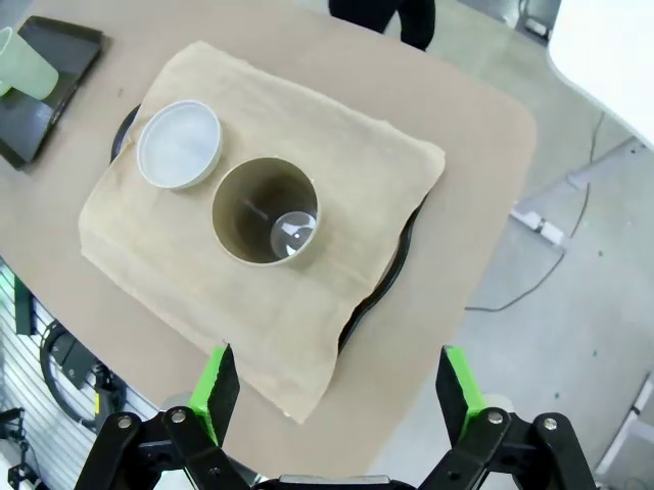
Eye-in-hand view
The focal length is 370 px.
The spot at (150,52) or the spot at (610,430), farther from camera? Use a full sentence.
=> Ranking the spot at (150,52) and the spot at (610,430) by depth, the farther comes out as the spot at (610,430).
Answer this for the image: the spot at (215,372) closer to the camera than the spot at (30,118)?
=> Yep
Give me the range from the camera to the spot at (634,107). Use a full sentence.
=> From the viewpoint of this photo, the spot at (634,107) is 434 mm away.
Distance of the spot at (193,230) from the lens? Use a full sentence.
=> The estimated depth of the spot at (193,230) from the camera is 440 mm.
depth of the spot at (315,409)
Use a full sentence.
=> The camera sees the spot at (315,409) at a depth of 415 mm.
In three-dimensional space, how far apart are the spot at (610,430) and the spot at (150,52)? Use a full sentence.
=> The actual distance between the spot at (610,430) and the spot at (150,52) is close to 2017 mm.
